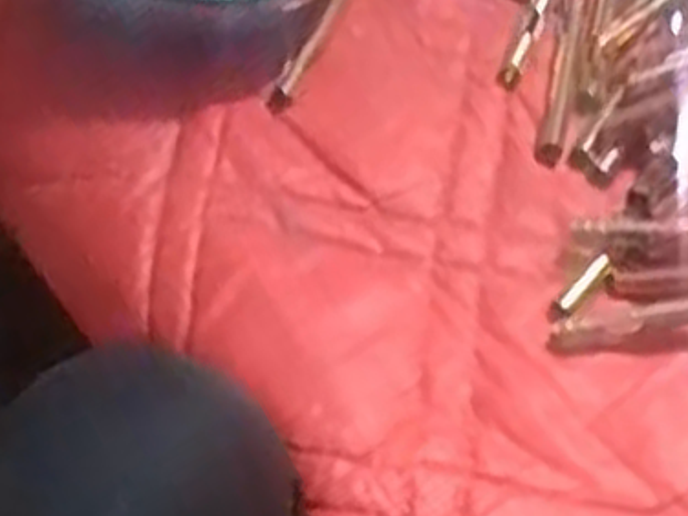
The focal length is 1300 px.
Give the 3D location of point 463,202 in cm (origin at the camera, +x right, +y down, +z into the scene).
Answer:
(4.5, -2.1, 48.9)

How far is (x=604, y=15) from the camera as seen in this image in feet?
1.755

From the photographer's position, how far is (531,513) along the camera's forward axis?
40.9cm

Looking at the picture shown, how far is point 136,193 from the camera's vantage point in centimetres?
49.0

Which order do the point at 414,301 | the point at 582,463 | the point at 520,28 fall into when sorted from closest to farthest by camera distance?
the point at 582,463, the point at 414,301, the point at 520,28

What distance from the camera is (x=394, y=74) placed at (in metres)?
0.522

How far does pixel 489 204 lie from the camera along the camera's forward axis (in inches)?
19.23

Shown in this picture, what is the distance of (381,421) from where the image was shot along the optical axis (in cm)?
42.5

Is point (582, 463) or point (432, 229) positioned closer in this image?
point (582, 463)

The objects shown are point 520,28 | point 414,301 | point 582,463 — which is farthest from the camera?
point 520,28

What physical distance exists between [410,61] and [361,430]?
0.567 ft

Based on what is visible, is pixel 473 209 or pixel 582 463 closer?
pixel 582 463

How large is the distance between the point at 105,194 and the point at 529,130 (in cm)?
16.4

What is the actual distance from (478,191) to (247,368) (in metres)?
0.115

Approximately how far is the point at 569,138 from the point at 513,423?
12.6 cm

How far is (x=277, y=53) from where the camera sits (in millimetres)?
512

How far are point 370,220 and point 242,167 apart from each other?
0.052 metres

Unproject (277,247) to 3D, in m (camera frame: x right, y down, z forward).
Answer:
(-0.024, -0.004, 0.471)

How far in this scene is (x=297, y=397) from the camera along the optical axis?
430 millimetres

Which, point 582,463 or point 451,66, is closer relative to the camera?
point 582,463

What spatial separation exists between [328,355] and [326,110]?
112mm

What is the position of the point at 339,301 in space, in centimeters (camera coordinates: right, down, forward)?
(-0.2, 1.5, 45.9)

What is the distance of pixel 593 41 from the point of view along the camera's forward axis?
1.696ft
